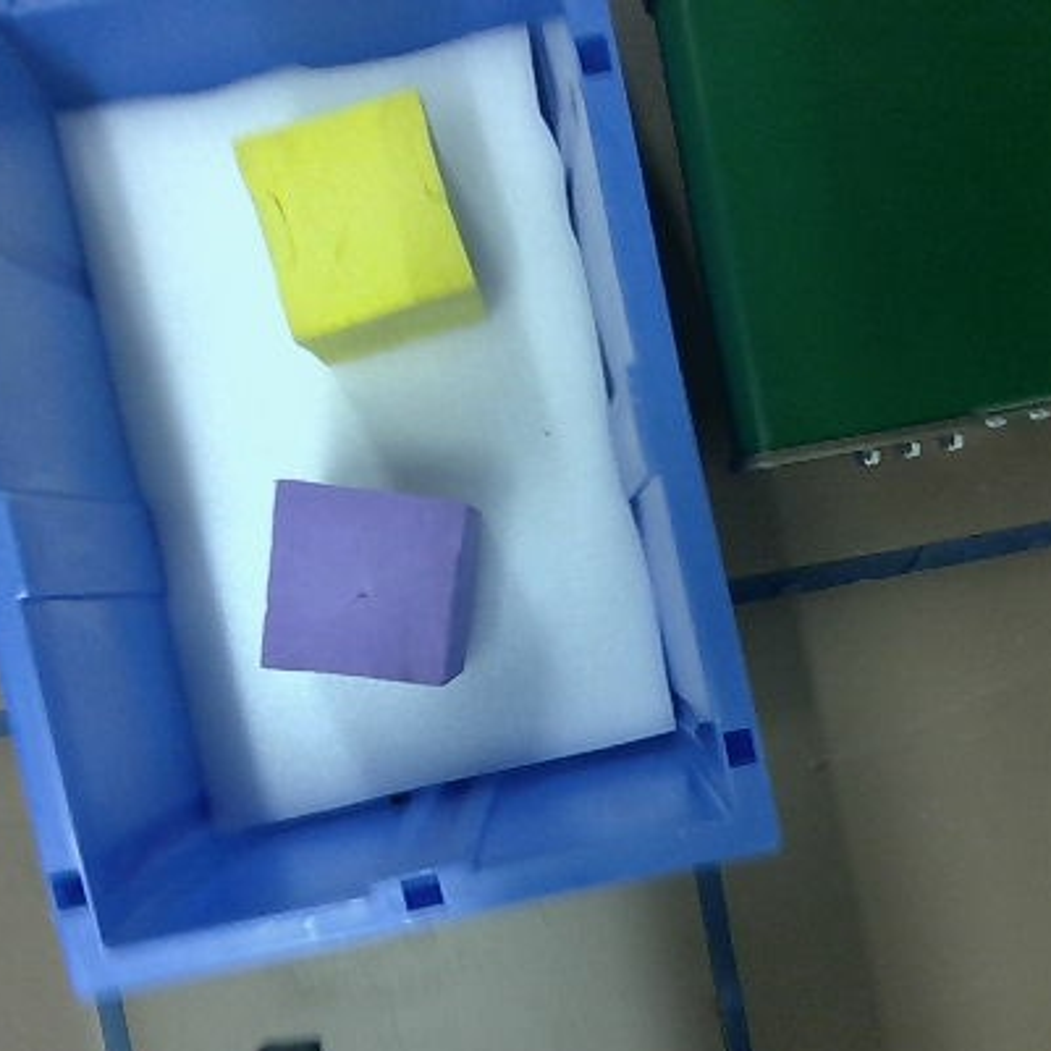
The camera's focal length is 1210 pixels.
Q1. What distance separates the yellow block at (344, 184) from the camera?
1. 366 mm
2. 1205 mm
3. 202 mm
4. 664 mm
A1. 1. 366 mm

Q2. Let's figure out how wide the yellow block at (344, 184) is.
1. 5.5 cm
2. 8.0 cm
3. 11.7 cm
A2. 1. 5.5 cm

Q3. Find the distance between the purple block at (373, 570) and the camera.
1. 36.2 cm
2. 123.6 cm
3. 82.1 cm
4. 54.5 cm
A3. 1. 36.2 cm

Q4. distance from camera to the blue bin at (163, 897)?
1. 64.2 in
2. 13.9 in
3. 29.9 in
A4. 2. 13.9 in

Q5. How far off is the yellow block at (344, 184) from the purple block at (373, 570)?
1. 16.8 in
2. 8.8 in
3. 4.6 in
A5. 3. 4.6 in

